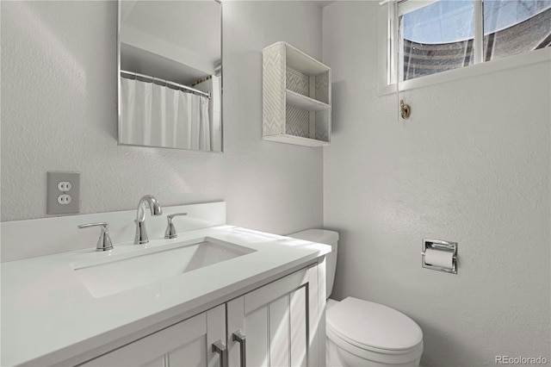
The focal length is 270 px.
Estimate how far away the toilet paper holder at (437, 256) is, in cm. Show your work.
Edge pixels: (421, 256), (457, 256)
True span ~ 19.9 cm
Apparent span = 457 - 421 = 36 px
Depth = focal length * true span / apparent span = 270 * 19.9 / 36 = 149.2 cm
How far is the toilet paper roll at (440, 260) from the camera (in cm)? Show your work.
Edge pixels: (423, 257), (453, 261)
True span ~ 16.2 cm
Apparent span = sqrt((453 - 423)**2 + (261 - 257)**2) = 30 px
Depth = focal length * true span / apparent span = 270 * 16.2 / 30 = 145.8 cm
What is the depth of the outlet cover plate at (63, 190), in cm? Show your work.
Edge pixels: (63, 171), (63, 215)
True span ~ 13.7 cm
Apparent span = 215 - 171 = 44 px
Depth = focal length * true span / apparent span = 270 * 13.7 / 44 = 84.1 cm
